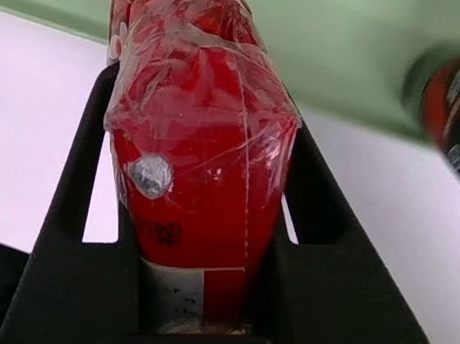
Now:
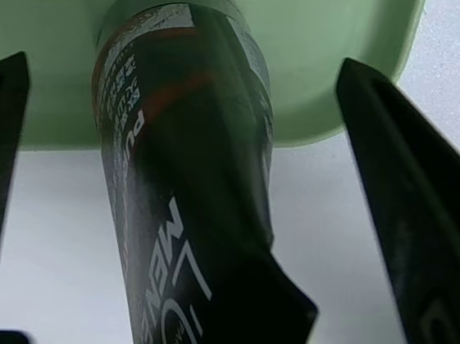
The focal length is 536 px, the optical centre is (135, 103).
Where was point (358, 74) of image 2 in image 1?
on the gripper
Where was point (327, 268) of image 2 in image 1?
out of view
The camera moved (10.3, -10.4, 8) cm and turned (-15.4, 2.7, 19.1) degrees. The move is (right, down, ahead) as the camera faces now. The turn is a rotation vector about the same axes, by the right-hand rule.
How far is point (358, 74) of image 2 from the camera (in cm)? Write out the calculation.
Match in image 1: it moves with the camera, so can't triangulate
Estimated depth ≈ 11.8 cm
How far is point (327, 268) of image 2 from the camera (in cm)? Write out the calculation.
Match in image 1: out of view, so can't triangulate
Estimated depth ≈ 22.4 cm
